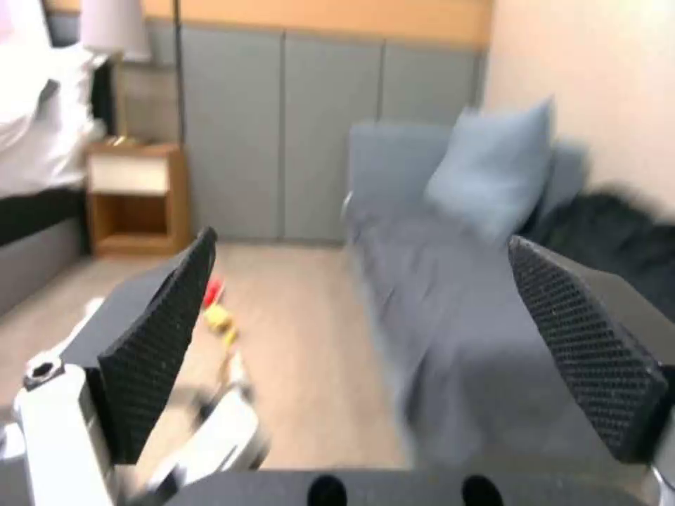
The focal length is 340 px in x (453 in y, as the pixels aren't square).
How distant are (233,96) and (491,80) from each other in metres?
1.371

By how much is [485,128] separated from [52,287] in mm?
1843

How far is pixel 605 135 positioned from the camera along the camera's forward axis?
1109 millimetres

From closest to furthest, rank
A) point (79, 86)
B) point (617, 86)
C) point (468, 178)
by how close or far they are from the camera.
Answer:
point (617, 86), point (468, 178), point (79, 86)

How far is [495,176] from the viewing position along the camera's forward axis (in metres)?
1.253

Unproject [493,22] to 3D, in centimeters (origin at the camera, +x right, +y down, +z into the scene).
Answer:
(81.2, -92.3, 180.4)

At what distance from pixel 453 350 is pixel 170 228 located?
1533mm

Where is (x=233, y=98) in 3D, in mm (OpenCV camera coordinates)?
(-569, -639, 1854)

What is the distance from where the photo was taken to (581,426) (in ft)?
2.206

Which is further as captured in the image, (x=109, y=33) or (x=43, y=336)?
(x=109, y=33)

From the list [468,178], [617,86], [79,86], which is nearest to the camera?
[617,86]

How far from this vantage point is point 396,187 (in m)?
1.813

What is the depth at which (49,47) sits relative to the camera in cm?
166.1

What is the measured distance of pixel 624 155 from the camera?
104.0cm

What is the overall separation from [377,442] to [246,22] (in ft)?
5.476

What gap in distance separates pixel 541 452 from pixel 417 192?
1.251m

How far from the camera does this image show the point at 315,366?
1.101 m

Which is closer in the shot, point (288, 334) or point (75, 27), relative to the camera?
point (288, 334)

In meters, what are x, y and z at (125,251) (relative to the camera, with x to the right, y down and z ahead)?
(-1.074, -0.017, 1.722)

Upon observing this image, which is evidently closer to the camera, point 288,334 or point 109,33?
point 288,334

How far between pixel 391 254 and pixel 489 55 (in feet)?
4.343

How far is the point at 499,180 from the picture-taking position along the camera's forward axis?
1235 millimetres

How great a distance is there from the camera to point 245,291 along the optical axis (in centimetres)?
152.3
